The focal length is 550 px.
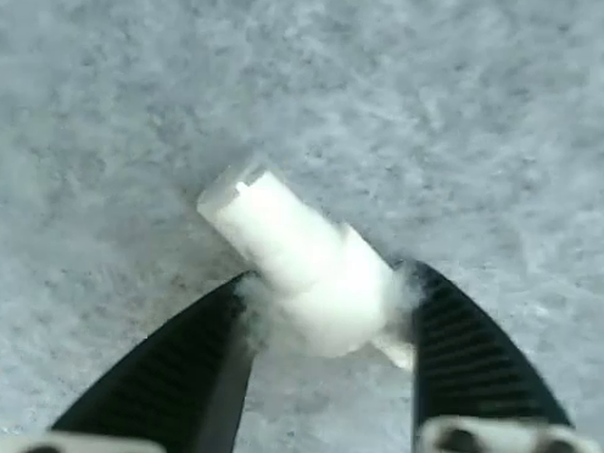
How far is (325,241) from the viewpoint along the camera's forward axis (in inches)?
4.30

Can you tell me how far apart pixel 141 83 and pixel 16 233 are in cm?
5.8

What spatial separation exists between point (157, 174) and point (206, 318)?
3.3 centimetres

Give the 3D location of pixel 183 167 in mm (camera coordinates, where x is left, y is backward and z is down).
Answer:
(25, -116, -13)

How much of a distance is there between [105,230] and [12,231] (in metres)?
0.026

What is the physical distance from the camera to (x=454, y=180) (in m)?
0.108

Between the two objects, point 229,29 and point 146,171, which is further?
point 146,171

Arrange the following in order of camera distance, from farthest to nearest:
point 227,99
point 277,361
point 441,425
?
1. point 277,361
2. point 227,99
3. point 441,425

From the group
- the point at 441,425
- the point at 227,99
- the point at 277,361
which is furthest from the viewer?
the point at 277,361

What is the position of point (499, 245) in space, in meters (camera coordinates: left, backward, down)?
(-0.041, -0.115, 0.004)

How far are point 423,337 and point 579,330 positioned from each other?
0.143ft

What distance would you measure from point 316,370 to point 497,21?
0.320 ft

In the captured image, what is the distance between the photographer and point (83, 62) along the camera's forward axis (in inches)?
4.14

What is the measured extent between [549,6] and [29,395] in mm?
182

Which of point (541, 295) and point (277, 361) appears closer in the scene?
point (541, 295)

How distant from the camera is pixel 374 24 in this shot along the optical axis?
9.2 centimetres

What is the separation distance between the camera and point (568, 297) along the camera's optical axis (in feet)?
0.396

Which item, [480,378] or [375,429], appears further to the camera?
[375,429]

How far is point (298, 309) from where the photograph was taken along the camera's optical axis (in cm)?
11.2

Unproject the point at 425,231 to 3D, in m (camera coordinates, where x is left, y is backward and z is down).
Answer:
(-0.026, -0.116, 0.001)

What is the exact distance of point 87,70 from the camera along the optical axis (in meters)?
0.106

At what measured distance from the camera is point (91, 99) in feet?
0.360

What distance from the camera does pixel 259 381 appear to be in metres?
0.156
